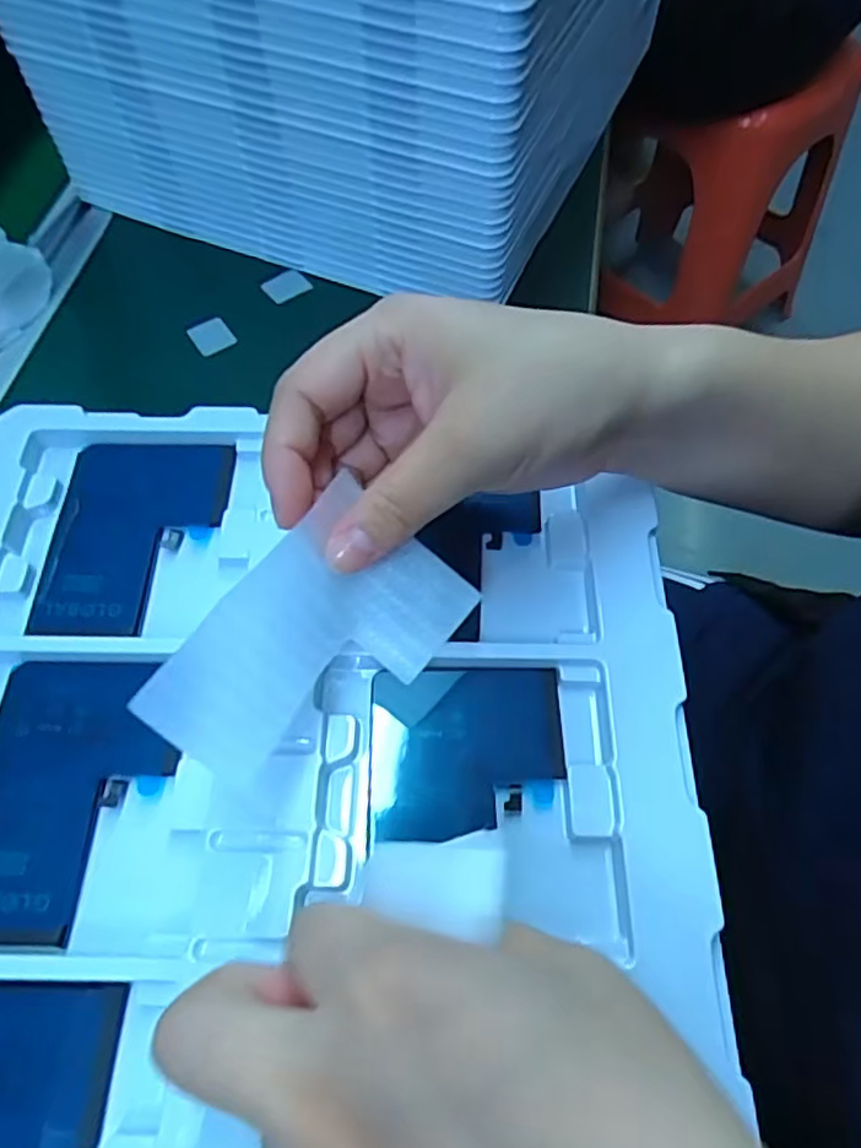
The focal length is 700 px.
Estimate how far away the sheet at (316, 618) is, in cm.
21.3
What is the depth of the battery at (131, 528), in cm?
27.9
